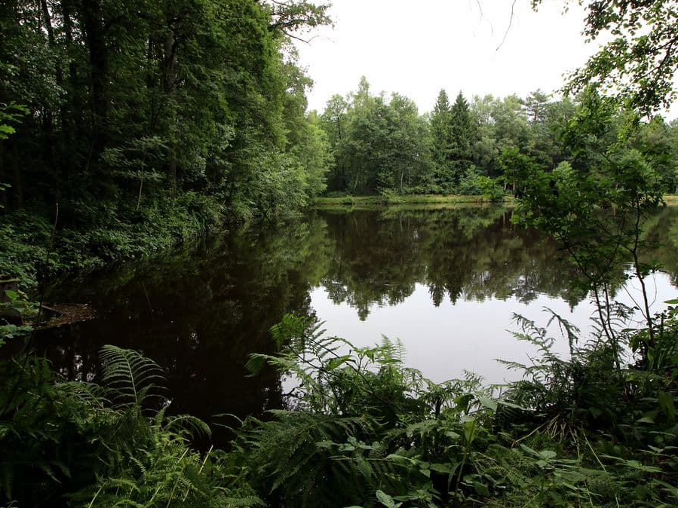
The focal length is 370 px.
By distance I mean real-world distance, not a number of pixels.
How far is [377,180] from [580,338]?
48.9 metres

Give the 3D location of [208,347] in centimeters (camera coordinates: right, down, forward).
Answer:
(-199, 142, 552)

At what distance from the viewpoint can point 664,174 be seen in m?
3.32

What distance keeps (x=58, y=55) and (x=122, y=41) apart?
127 inches

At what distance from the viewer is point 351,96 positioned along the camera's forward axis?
191 feet

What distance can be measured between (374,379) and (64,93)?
984 cm

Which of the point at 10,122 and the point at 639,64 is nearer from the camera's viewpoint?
the point at 639,64

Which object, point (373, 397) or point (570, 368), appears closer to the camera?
point (373, 397)

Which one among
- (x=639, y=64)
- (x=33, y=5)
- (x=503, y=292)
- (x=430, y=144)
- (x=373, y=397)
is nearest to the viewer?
(x=373, y=397)

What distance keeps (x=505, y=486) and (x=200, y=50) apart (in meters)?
14.3

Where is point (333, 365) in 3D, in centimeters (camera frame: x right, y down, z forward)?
(-4, 69, 224)

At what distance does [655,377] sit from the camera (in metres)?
2.39

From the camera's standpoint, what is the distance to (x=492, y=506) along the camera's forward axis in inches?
63.5

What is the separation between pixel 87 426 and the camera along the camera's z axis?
1.55m

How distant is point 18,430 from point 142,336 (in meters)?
4.79

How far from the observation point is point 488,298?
8.72 meters

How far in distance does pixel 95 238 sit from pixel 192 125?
18.9 feet

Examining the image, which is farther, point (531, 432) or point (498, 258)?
point (498, 258)

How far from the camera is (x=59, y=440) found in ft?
4.74

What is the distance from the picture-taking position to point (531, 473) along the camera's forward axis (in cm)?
187

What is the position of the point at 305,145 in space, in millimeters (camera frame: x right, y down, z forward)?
(-3188, -10130, 34563)

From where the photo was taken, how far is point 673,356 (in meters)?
2.66

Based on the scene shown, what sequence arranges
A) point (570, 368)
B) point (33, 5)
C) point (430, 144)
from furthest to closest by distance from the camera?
point (430, 144) > point (33, 5) > point (570, 368)
